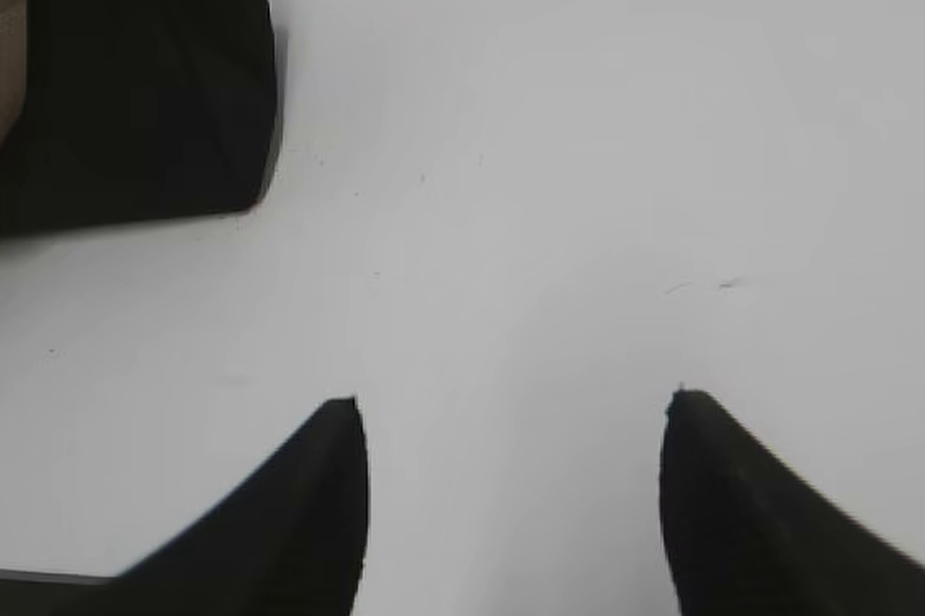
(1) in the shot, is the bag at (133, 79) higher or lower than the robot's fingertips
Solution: Higher.
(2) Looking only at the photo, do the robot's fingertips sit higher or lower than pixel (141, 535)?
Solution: Higher.
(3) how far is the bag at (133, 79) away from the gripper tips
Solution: 0.333m.
